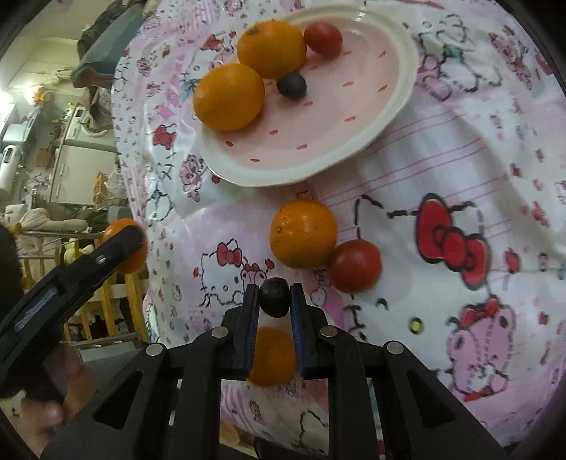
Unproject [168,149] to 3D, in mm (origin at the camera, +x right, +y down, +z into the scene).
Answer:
(-127, -104, 226)

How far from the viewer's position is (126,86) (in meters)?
0.286

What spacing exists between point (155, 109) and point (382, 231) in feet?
1.085

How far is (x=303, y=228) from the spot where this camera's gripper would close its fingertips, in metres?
0.045

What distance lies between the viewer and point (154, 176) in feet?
0.795

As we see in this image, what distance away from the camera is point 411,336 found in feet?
0.312

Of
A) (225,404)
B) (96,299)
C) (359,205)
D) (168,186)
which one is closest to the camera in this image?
(359,205)

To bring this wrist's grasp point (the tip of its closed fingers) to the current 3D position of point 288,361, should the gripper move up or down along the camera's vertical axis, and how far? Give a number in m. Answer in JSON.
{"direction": "down", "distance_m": 0.043}

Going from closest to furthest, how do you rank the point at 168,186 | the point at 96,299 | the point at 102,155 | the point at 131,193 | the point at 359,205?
the point at 359,205 < the point at 168,186 < the point at 131,193 < the point at 96,299 < the point at 102,155

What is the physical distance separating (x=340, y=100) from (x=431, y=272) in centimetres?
12.9

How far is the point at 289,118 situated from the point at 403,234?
122mm

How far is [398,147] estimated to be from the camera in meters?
0.104

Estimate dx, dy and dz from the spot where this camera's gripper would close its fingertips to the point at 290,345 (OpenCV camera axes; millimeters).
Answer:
(10, 37, 4)

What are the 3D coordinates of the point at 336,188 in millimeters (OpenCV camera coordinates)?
(40, -30, 133)

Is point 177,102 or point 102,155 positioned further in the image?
point 102,155

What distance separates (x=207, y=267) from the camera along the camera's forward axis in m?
0.183

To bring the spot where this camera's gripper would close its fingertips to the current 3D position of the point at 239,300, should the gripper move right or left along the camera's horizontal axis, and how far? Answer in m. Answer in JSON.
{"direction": "left", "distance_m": 0.030}

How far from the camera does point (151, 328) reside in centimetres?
27.9

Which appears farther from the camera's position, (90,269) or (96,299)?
(96,299)

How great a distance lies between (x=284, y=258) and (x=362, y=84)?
0.135 m

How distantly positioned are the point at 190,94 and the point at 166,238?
17.8 cm

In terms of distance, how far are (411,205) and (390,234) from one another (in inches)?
0.82

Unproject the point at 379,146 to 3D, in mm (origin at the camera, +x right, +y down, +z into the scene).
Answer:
(63, -53, 112)

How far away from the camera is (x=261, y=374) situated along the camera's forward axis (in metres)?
0.120

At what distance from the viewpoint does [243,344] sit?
0.072 m

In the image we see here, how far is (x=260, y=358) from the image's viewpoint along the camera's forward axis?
0.404 feet

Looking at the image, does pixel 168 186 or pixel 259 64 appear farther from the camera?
pixel 168 186
